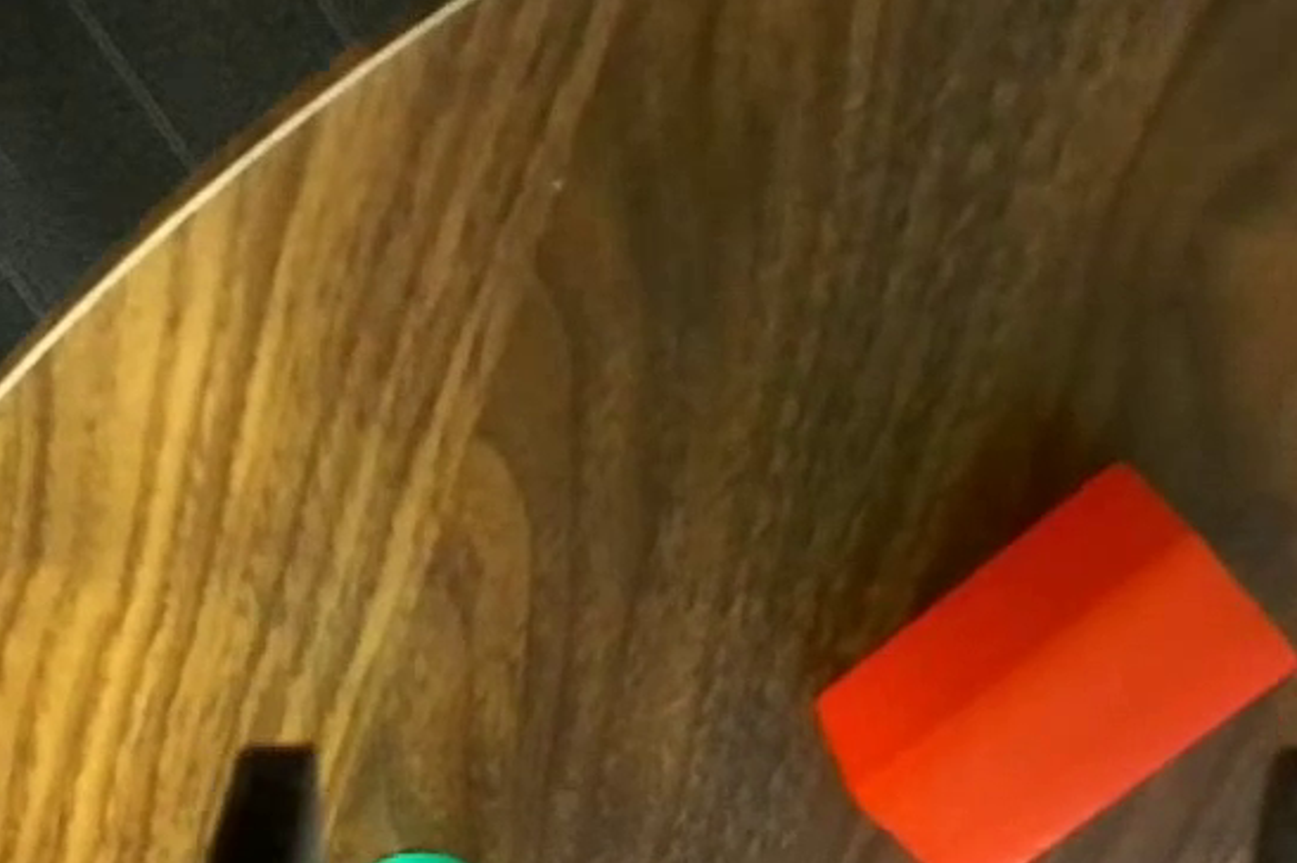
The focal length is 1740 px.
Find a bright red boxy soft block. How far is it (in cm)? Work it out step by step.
Location: (1091, 653)
Opposite edges: (875, 821), (1214, 559)
Size in pixels = √((1214 − 875)² + (821 − 559)²) = 428 px
True size ≈ 5.9 cm
Depth = focal length × true size ÷ size in pixels = 1740 × 5.9 ÷ 428 = 24.0 cm
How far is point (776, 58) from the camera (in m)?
0.23
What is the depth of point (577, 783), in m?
0.28
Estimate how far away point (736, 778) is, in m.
0.28
